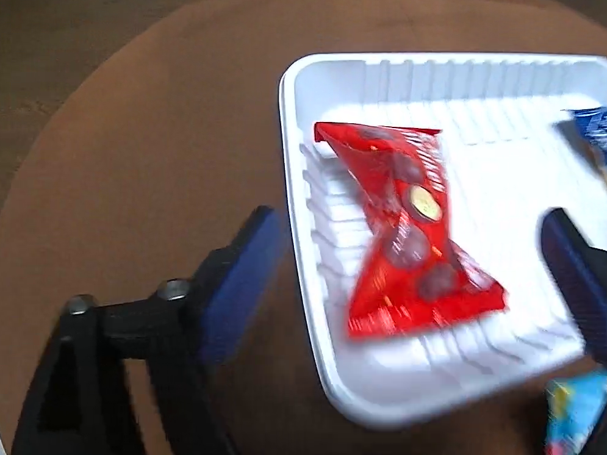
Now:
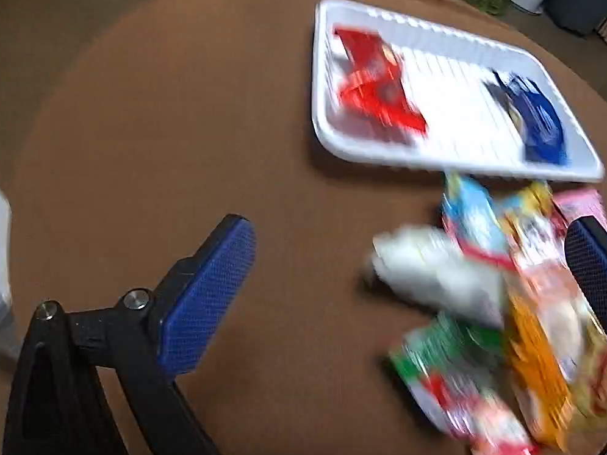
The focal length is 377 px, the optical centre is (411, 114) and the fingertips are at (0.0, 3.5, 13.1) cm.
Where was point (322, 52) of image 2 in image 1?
[301, 202]
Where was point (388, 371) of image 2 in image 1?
out of view
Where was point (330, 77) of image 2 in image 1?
[328, 242]
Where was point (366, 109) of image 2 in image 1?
[402, 329]
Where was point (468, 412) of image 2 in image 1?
out of view
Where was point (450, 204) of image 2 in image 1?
[555, 427]
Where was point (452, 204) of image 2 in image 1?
[558, 425]
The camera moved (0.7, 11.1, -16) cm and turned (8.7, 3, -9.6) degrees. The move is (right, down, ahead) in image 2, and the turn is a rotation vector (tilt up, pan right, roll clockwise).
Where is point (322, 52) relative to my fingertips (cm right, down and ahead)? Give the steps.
Match in image 1: (301, 202)
Lens distortion: small
Corrected for the turn = (301, 202) rotated by (-8.7, -3, 9.6) degrees = (255, 244)
Shift in y = 244 - 52 = 192 px
Pixels from centre = 244 - 114 = 130 px
Depth = (focal length * move down - pixels from centre * move ahead) / shift = (377 * 11.1 - 130 * (-16)) / 192 = (4184.7 - (-2080)) / 192 = 6264.7 / 192 = 32.6 cm
Right of the camera: about -8.0 cm
Down from the camera: about -5.6 cm
Offset = (right, down, depth) - fingertips = (-8.0, -5.6, 32.6) - (0.0, 3.5, 13.1) = (-8.0, -9.1, 19.5) cm
If I closed now, would that point be between the fingertips? no
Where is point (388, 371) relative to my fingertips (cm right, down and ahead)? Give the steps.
Match in image 1: out of view, so can't triangulate
Depth by eye: about 18.7 cm
Right of the camera: about -1.4 cm
Down from the camera: about 15.4 cm
Offset = (right, down, depth) - fingertips = (-1.4, 15.4, 18.7) - (0.0, 3.5, 13.1) = (-1.4, 11.9, 5.6) cm
If I closed now, would that point be between the fingertips? no
